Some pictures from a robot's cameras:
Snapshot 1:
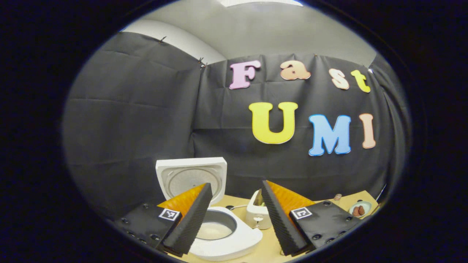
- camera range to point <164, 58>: 0.68 m
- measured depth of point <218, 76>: 1.00 m
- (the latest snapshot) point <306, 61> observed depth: 0.70 m
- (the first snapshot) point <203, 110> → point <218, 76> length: 0.41 m
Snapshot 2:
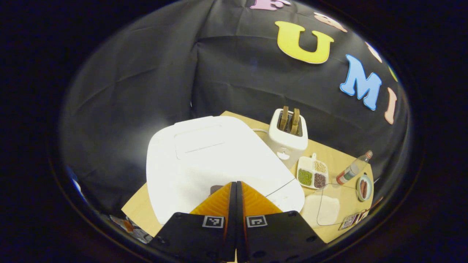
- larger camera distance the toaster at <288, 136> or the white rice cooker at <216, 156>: the toaster
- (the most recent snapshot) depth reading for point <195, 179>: 0.19 m
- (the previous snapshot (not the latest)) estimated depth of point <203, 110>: 1.00 m
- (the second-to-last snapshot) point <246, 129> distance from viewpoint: 0.85 m
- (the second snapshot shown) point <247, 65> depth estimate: 0.56 m
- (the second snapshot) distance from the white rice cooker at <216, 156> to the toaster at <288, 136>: 0.23 m
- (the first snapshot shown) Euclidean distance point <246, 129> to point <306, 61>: 0.89 m
